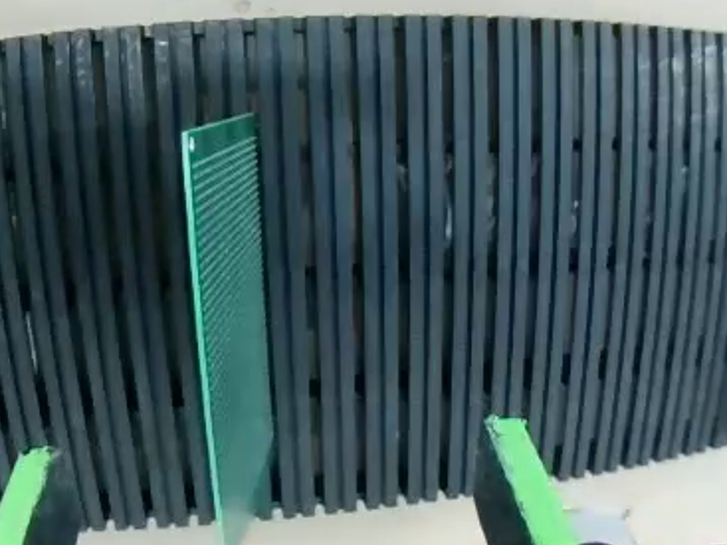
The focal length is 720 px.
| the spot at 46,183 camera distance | 20.9 cm |
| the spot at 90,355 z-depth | 22.6 cm |
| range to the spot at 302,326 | 23.8 cm |
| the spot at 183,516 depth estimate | 25.0 cm |
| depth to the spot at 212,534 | 27.0 cm |
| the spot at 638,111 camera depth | 24.2 cm |
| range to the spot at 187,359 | 23.5 cm |
